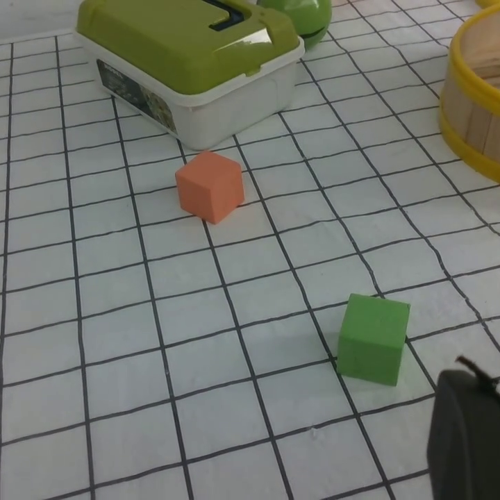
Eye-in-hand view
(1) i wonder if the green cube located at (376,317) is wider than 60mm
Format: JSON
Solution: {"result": false}
